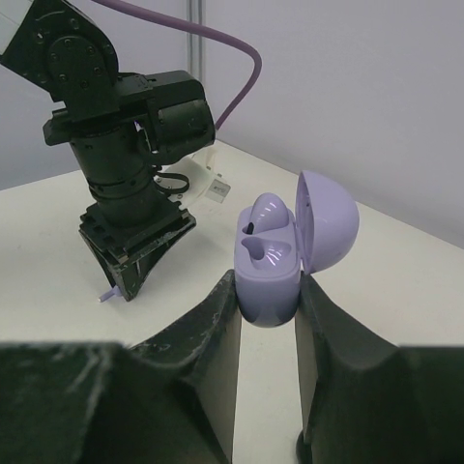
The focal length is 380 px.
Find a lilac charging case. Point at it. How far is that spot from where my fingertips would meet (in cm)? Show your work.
Where the fingertips would meet: pixel (269, 279), depth ≈ 14.9 cm
Lilac charging case: pixel (276, 242), depth ≈ 12.3 cm
Ahead = object depth - fingertip depth = 12.3 - 14.9 = -2.6 cm
Right of the fingertips ≈ 0.3 cm
Down from the fingertips ≈ -1.5 cm
Total distance = sqrt(ahead^2 + right^2 + down^2) = sqrt((-2.6)^2 + 0.3^2 + (-1.5)^2) = 3.0 cm
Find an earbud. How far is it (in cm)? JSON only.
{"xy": [270, 213], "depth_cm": 13.1}
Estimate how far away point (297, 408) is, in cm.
34.9
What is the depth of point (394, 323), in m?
0.447
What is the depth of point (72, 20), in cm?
24.9
